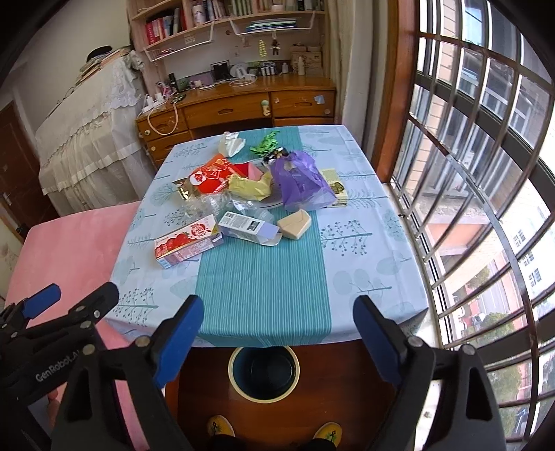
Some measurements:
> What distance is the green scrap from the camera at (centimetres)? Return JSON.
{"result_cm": 54.4}
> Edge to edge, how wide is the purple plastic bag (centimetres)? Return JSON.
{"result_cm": 8.4}
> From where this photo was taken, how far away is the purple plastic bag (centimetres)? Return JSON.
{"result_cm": 38.2}
